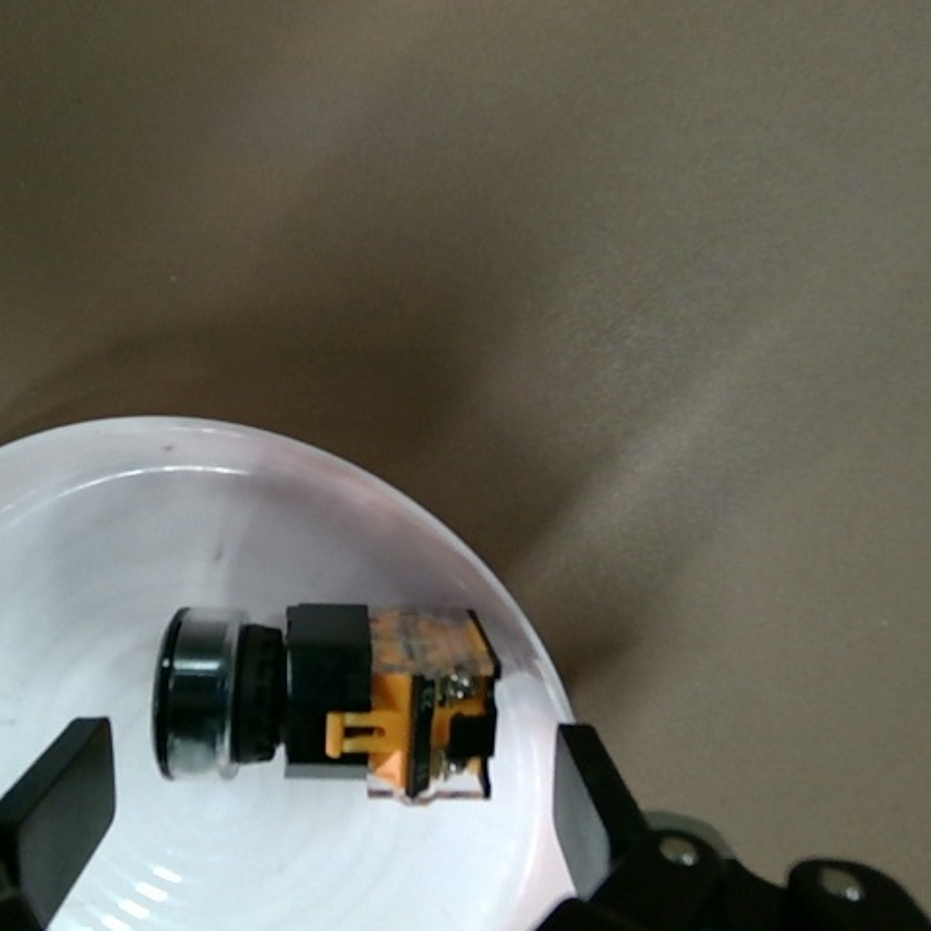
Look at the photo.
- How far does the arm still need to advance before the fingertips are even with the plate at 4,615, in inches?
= 0.9
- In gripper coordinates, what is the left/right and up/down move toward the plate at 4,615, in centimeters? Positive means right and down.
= -8.4, -2.1
